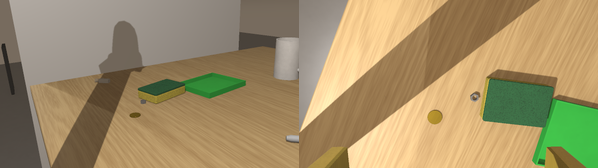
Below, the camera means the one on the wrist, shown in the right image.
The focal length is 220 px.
How far must I translate sideways so my jaws align with the tray located at (570, 132)? -> 22.4 centimeters right
What direction, left or right, puts the gripper in line with the nut located at (476, 99)? -> right
Check whether the sponge located at (516, 102) lies right of the TCP. (yes/no) -> yes
How far do I need to slide sideways to line up with the coin located at (434, 117)? -> 2.1 centimeters left
How far ahead of your fingertips is the coin located at (434, 117), counting only the way the gripper faces? -> around 27.2 centimeters
How far is the nut located at (476, 99) in front of your fingers, counting only the gripper's forward direction? -> around 27.7 centimeters
